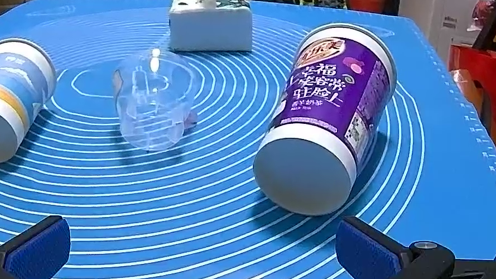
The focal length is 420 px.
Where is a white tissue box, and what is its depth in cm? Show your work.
Location: (208, 20)
Edge pixels: (169, 16), (251, 16)
Apparent size = 251 - 169 = 82 px
True size: about 8.8 cm
Distance from the camera = focal length * true size / apparent size = 420 * 8.8 / 82 = 45.1 cm
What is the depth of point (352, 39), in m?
0.270
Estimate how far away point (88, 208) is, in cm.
24.0
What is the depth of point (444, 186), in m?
0.247
